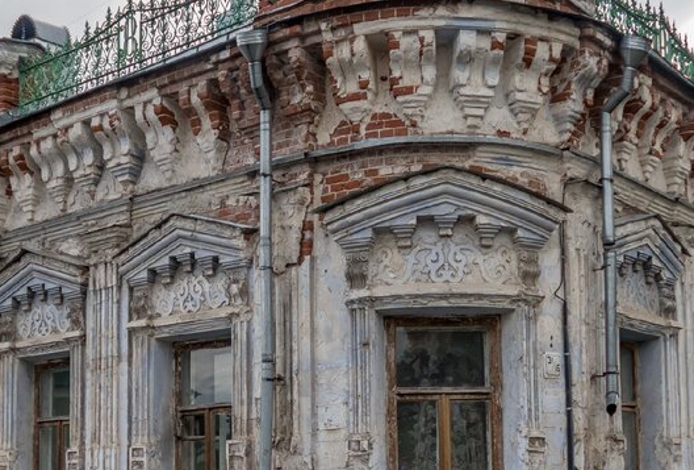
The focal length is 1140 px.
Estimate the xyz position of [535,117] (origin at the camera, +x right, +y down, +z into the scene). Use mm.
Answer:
(1438, -885, 8882)

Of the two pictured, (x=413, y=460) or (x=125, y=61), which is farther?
(x=125, y=61)

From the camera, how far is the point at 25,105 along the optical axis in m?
11.4

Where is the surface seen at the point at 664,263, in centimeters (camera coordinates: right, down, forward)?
(276, 26, 1005)

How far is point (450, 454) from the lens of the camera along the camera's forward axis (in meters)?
8.40

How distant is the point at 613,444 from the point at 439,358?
1.54 m

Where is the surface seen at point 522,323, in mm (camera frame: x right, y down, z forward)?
(1290, 652, 8408)

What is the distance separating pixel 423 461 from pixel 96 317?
3396 mm

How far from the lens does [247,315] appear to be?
903cm

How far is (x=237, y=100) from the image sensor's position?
9.36 metres

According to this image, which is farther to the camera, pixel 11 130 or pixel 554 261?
pixel 11 130

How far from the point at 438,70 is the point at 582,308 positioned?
2113mm

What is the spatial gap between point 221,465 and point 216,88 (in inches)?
122

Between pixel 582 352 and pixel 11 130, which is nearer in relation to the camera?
pixel 582 352

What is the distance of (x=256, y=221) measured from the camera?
359 inches

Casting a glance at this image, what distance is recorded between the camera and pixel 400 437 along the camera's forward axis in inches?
333

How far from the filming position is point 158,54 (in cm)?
996

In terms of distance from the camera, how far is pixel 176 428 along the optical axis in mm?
9695

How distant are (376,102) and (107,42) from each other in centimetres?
300

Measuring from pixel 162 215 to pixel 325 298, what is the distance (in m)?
2.03

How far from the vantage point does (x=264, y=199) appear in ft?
29.0
